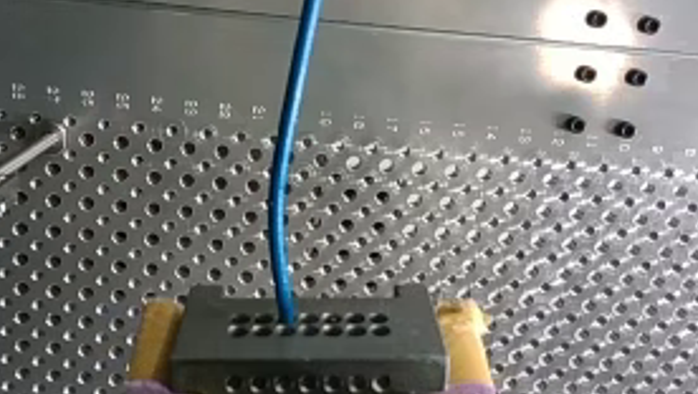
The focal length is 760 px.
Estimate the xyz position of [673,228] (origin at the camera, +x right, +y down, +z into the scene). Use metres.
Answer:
(0.201, 0.020, 0.487)

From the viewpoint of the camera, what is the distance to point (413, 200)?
0.474 m

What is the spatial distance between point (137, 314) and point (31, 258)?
0.074 meters

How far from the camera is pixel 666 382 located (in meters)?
0.518

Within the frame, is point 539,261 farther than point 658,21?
Yes

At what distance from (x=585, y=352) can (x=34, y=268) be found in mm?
358

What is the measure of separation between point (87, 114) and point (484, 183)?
24.1 cm

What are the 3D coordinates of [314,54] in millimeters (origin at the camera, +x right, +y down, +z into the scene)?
(-20, -82, 440)

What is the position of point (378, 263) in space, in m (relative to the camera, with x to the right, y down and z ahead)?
(0.018, 0.042, 0.481)

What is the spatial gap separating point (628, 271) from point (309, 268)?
0.201m

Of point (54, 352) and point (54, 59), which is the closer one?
point (54, 59)

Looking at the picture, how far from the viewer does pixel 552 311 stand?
49.7cm

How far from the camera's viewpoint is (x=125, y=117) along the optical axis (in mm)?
442

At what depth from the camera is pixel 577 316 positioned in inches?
19.68

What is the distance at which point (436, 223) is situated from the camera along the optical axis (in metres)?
0.475

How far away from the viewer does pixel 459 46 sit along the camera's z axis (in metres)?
0.445

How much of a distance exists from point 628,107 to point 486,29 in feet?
0.320

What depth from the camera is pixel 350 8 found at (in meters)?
0.433

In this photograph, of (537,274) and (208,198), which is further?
(537,274)

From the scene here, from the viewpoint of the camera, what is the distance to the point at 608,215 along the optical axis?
0.485 metres

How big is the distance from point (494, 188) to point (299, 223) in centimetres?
12.1
